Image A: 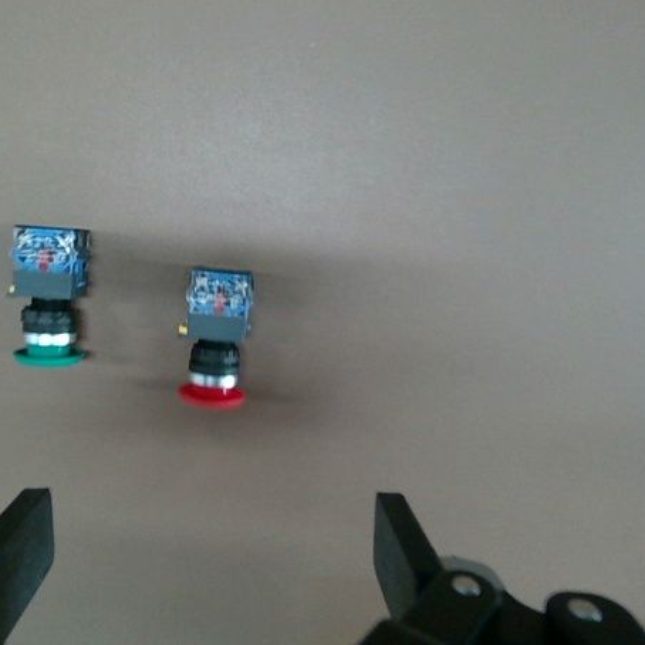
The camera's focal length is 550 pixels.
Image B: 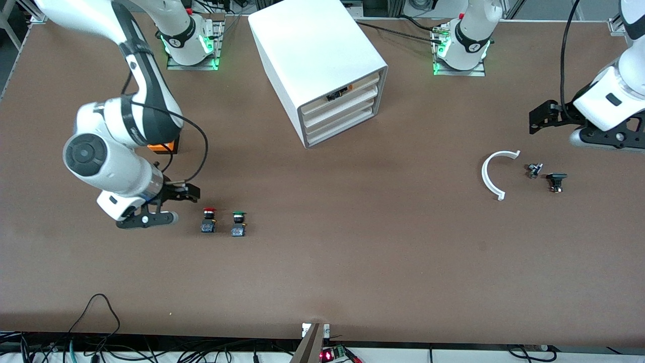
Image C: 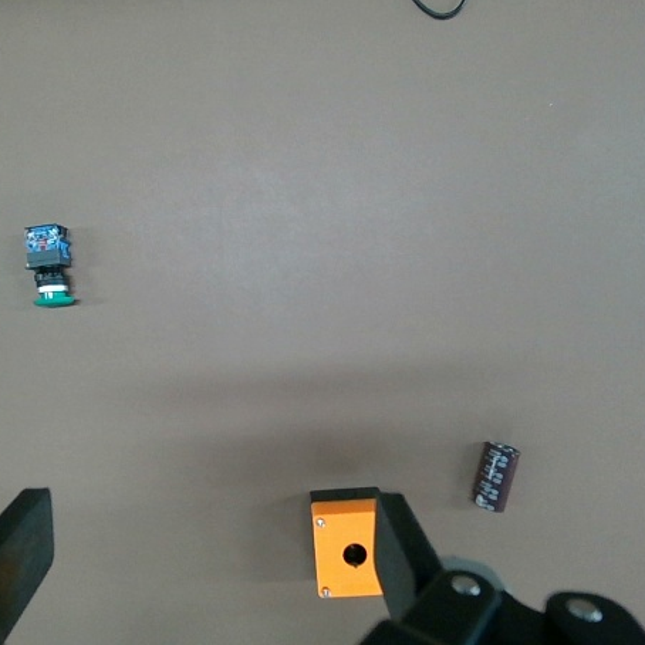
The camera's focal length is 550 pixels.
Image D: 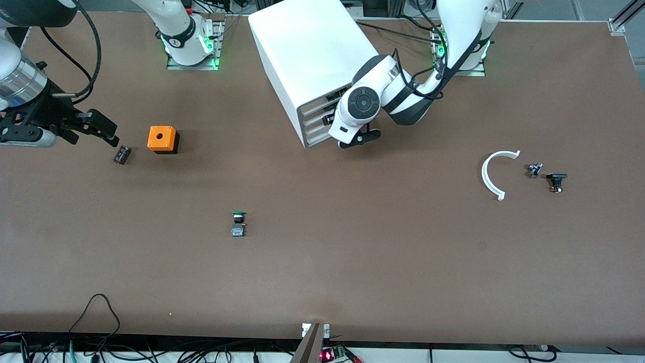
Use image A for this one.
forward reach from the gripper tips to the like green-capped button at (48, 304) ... 150 millimetres
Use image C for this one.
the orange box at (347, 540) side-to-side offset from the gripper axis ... right by 99 millimetres
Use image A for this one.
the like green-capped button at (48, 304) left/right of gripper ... left
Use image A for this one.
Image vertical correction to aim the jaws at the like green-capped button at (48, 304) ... up
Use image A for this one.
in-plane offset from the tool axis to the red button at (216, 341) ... left by 10 millimetres, then up by 22 millimetres
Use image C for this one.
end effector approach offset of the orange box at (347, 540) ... 323 millimetres
